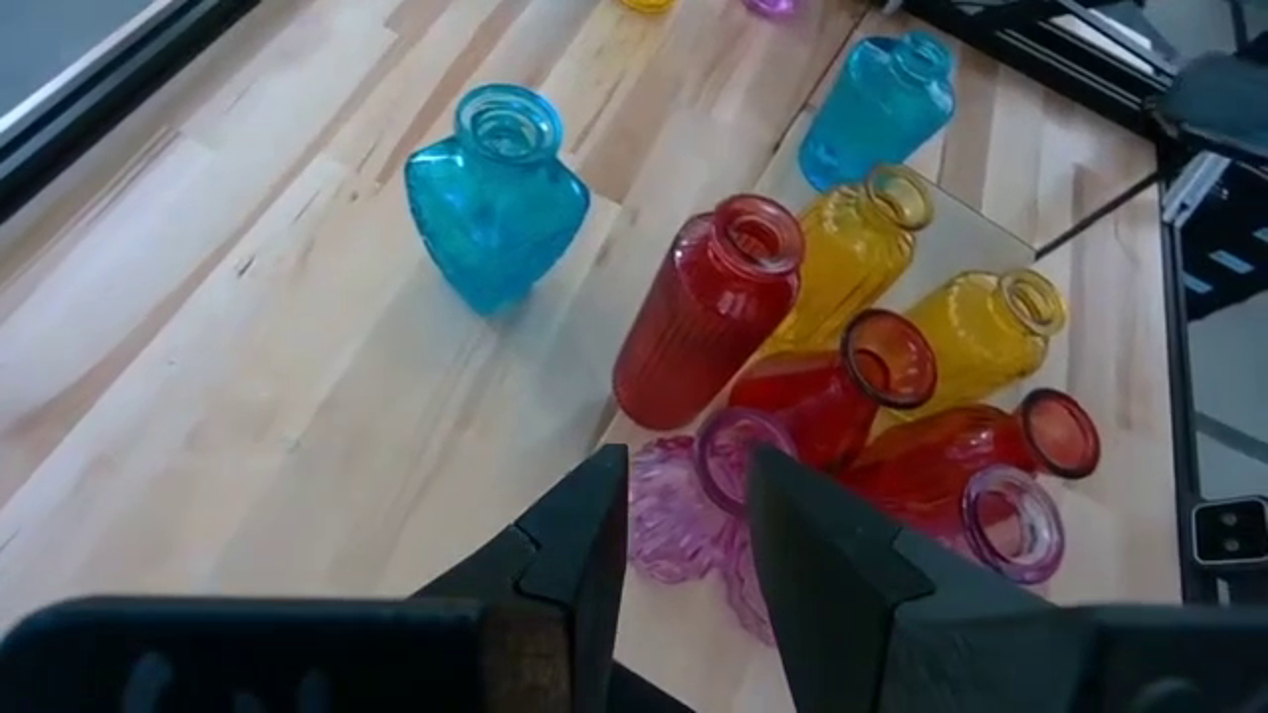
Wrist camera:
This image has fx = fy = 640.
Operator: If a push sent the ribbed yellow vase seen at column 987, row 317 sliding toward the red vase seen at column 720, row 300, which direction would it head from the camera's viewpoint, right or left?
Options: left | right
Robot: left
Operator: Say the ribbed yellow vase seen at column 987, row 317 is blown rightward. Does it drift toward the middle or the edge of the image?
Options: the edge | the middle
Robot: the edge
